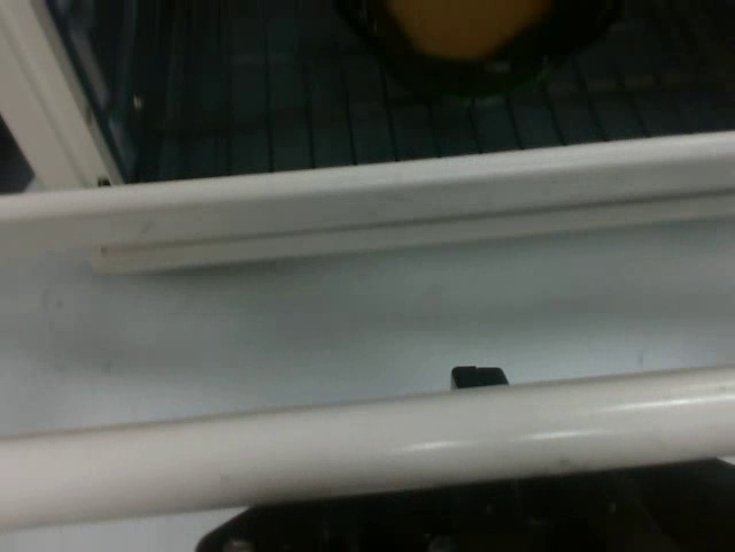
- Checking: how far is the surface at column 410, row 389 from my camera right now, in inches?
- 13.9 inches
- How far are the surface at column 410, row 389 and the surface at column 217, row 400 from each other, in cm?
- 9.8 centimeters
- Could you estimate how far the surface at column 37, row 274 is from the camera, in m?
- 0.399 meters
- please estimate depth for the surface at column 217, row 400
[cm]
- 35.4 centimeters
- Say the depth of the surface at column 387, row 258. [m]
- 0.397 meters
